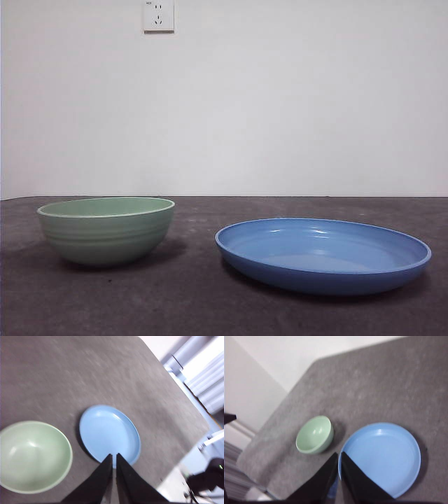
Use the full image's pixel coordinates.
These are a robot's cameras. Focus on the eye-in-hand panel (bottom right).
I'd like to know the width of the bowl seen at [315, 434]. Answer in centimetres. 13.3
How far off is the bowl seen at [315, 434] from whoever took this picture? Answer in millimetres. 564
